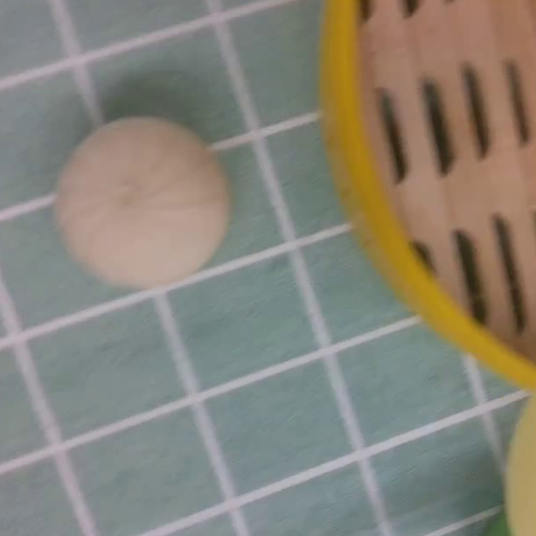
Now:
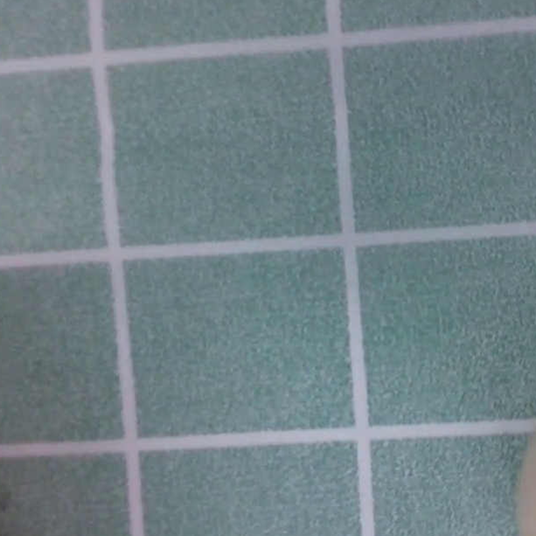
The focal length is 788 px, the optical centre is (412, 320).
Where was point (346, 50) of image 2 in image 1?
out of view
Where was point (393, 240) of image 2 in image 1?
out of view
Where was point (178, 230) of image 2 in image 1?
out of view
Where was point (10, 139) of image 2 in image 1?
out of view
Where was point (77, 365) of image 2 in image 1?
out of view
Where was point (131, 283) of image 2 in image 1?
out of view
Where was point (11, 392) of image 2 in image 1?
out of view
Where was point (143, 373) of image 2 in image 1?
out of view
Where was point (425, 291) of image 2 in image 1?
[2, 119]
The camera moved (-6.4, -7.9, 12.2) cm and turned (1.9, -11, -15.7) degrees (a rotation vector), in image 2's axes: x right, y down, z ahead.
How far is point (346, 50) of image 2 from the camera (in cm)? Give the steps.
In image 1: out of view, so can't triangulate
Depth by eye: about 16.2 cm
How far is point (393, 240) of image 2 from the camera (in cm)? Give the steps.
In image 1: out of view, so can't triangulate
Depth by eye: about 16.2 cm
